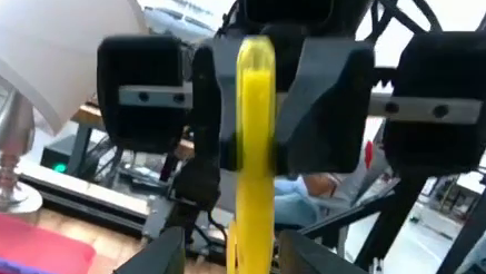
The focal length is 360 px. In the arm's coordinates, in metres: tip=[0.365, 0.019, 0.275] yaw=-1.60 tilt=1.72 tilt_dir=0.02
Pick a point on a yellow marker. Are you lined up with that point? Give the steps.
Yellow marker: at (253, 158)
Spot straight below the gripper: (238, 247)
Offset right in the image ≈ -0.005 m, ignoring height (the point only appears right of the landing spot because of the viewpoint)
Offset up in the image ≈ 0.001 m
Image right, in the arm's axes = (cos(yaw), sin(yaw)) = (cos(-1.60), sin(-1.60)) = (-0.029, -1.000)
Image up, in the arm's axes = (-sin(yaw), cos(yaw)) = (1.000, -0.029)
Move = offset right × image right + offset up × image up = -0.005 × (-0.029, -1.000) + 0.001 × (1.000, -0.029) = (0.001, 0.005) m
Goal = tip + move = (0.365, 0.019) + (0.001, 0.005) = (0.366, 0.024) m
Length of the move = √(0.001² + 0.005²) = 0.005 m
Lined up (within 0.02 m)? 0.005 < 0.02, so yes
